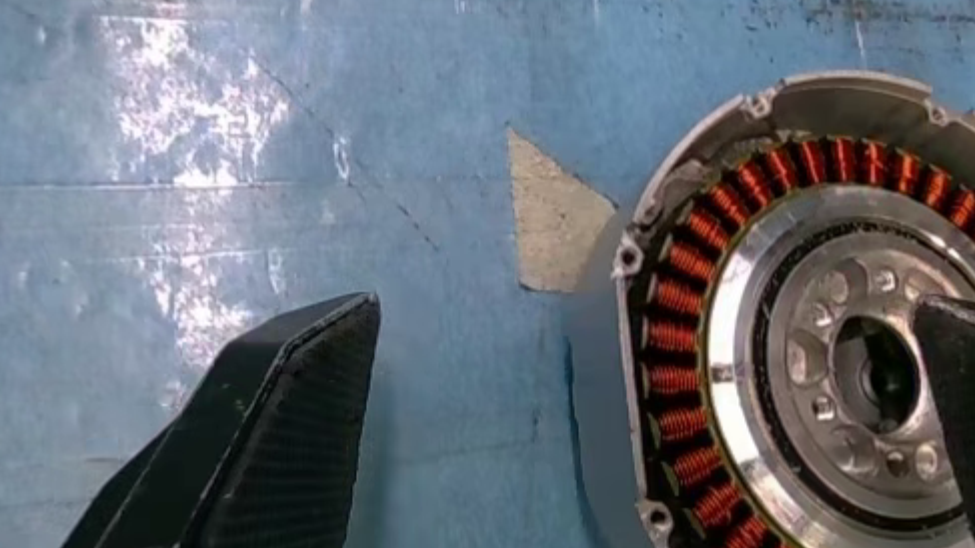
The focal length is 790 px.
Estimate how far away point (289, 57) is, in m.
0.138
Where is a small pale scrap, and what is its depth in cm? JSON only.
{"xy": [559, 215], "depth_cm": 14.6}
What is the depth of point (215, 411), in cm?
6.9
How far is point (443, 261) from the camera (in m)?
0.137
